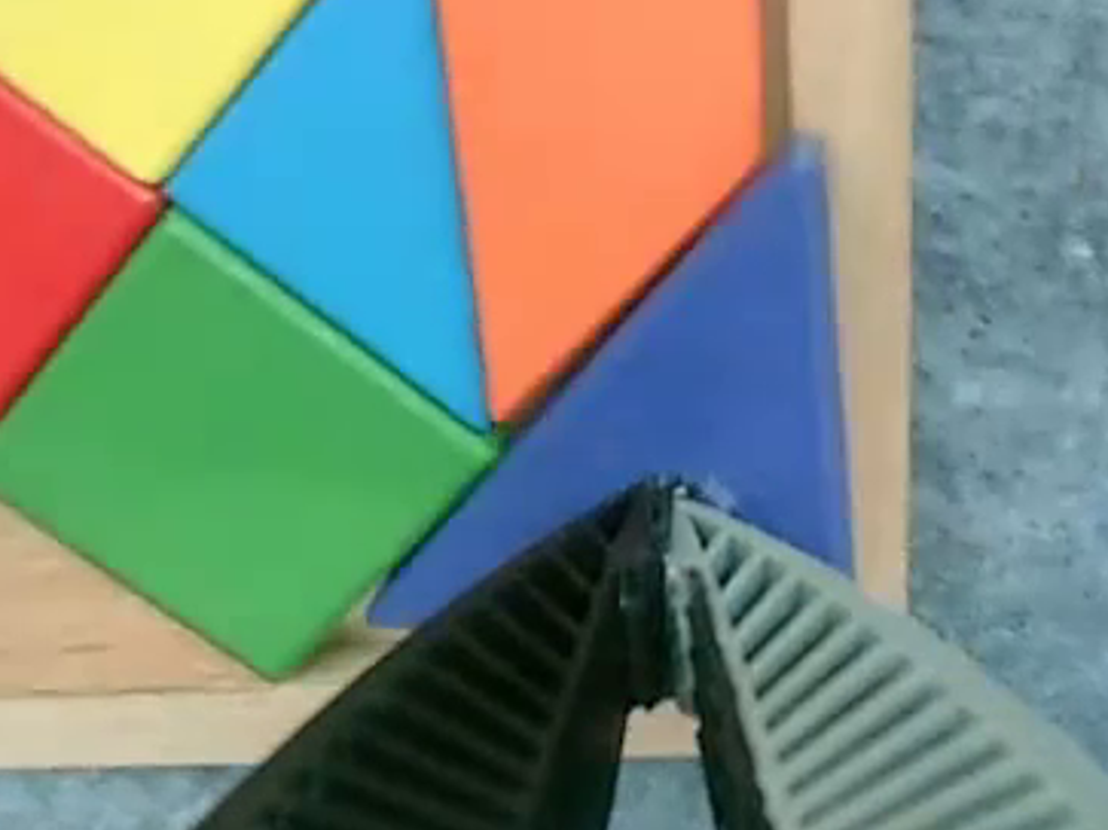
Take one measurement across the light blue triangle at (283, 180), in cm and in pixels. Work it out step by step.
True span ≈ 2.3 cm
Edge pixels: (173, 195), (454, 157)
Span in pixels = √((454 − 173)² + (195 − 157)²) = 284 px
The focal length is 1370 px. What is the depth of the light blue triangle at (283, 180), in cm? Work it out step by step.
Depth = focal length × true span ÷ span in pixels = 1370 × 2.3 ÷ 284 = 11.1 cm
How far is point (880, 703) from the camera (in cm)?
9.7
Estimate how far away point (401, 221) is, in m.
0.115
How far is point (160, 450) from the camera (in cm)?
12.4
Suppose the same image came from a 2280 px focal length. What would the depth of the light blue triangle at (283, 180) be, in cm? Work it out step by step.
Depth = focal length × true span ÷ span in pixels = 2280 × 2.3 ÷ 284 = 18.5 cm
